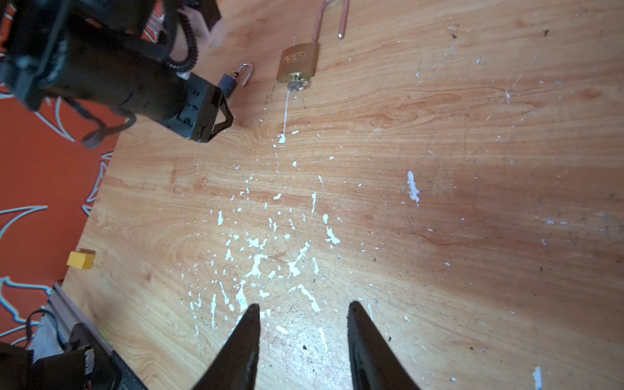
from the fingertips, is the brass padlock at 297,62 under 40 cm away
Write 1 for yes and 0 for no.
1
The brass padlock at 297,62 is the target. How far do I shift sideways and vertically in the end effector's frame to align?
0.5 cm left; 9.7 cm up
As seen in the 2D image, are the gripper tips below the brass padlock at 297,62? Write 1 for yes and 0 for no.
1
